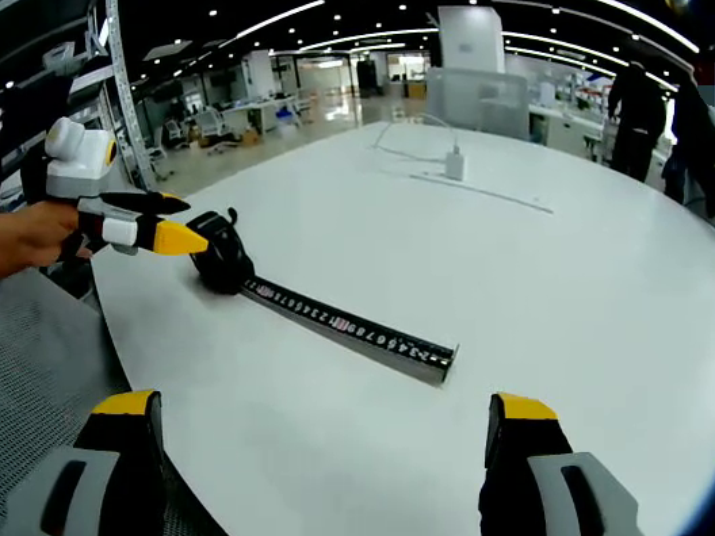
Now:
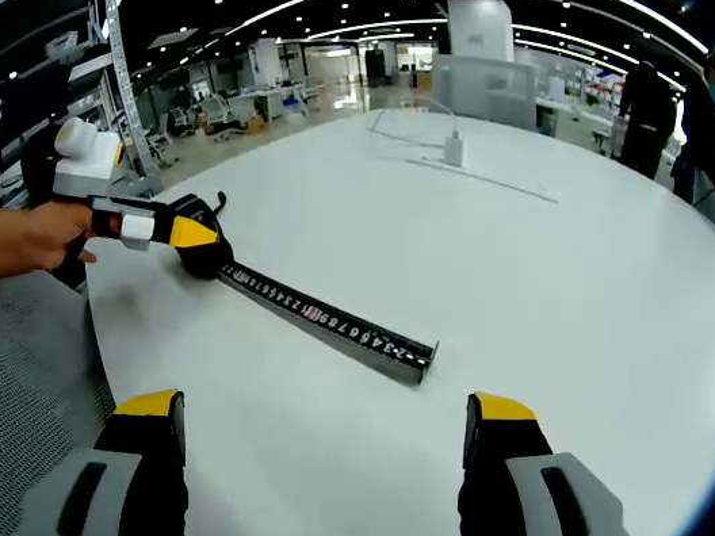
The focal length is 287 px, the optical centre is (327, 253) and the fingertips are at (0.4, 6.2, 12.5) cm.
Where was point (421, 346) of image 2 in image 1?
[443, 349]
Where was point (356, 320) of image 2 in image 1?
[382, 328]
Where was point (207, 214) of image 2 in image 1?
[230, 231]
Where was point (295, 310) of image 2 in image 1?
[323, 322]
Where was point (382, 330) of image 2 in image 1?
[407, 337]
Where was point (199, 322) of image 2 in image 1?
[223, 335]
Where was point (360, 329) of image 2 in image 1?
[387, 336]
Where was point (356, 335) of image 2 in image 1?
[383, 342]
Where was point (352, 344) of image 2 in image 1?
[380, 350]
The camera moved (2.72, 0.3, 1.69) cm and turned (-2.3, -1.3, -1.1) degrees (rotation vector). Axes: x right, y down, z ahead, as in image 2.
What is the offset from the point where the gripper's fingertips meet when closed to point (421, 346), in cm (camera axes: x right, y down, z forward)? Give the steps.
Same point in image 1: (443, 349)
Lens distortion: too large to triangulate
Depth by eye ≈ 18.7 cm
Right of the camera ≈ 6.6 cm
Down from the camera ≈ 6.6 cm
Offset = (right, down, depth) − fingertips = (6.6, 6.6, 18.7) − (0.4, 6.2, 12.5) = (6.2, 0.4, 6.2) cm
Between the fingers? no
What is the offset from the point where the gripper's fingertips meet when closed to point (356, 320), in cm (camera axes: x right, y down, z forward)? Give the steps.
Same point in image 1: (382, 328)
Lens distortion: small
Without the rotation = (382, 328) rotated by (2.3, 1.3, 1.1) degrees = (387, 317)
Shift in x = 387 − 356 = 31 px
Pixels from centre = 387 − 327 = 60 px
Depth = (focal length × move right − pixels from centre × move ahead) / shift = (287 × 2.72 − 60 × 1.69) / 31 = (780.64 − 101.4) / 31 = 679.24 / 31 = 21.9 cm
Right of the camera = (x − centre x) × depth / focal length = (356 − 327) × 21.9 / 287 = 2.2 cm
Down from the camera = (y − centre y) × depth / focal length = (320 − 253) × 21.9 / 287 = 5.1 cm
Offset = (right, down, depth) − fingertips = (2.2, 5.1, 21.9) − (0.4, 6.2, 12.5) = (1.8, -1.1, 9.4) cm
Between the fingers? no
